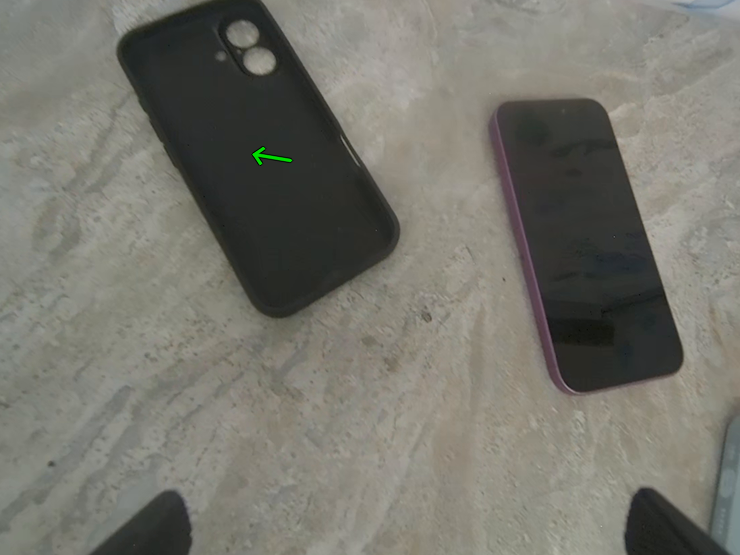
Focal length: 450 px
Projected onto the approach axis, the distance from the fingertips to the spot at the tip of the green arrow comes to 15.0 cm.
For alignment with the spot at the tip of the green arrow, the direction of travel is left.
